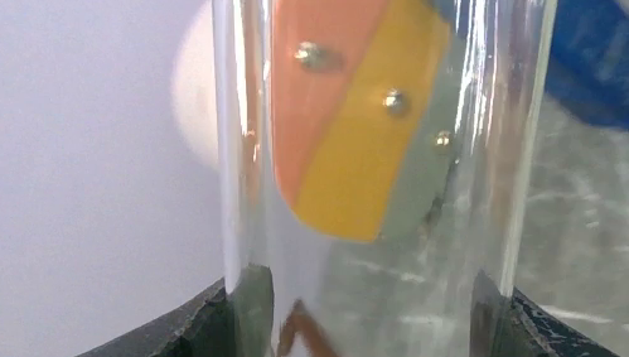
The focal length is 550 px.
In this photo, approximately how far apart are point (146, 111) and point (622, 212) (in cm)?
45.1

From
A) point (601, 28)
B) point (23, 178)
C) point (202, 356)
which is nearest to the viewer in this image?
point (202, 356)

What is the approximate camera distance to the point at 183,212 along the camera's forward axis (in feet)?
1.955

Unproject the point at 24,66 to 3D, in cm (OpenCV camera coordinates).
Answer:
(-25.4, -9.8, 53.3)

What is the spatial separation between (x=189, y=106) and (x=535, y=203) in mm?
300

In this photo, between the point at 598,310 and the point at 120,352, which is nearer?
the point at 120,352

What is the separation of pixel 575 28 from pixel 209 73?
0.258 meters

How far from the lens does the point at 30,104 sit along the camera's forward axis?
53.4 cm

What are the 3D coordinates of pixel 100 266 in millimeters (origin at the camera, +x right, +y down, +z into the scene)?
(-205, 87, 558)

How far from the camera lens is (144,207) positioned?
0.577 metres

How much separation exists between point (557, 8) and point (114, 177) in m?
0.433

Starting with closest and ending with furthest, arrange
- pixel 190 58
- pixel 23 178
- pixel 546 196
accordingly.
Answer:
pixel 546 196 < pixel 190 58 < pixel 23 178

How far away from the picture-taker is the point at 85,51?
554 mm

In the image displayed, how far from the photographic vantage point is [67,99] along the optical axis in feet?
1.795

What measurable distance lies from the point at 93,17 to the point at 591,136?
1.527 ft

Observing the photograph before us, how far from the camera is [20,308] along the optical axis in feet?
1.730

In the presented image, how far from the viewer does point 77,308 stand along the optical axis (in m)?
0.548

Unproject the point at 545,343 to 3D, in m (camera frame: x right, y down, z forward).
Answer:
(0.040, 0.029, 0.088)

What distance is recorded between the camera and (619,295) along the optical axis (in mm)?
343

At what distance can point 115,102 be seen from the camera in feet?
1.860

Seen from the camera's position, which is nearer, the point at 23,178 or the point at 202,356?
the point at 202,356

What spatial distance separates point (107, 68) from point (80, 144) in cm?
7.8

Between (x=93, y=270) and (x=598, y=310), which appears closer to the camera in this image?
(x=598, y=310)
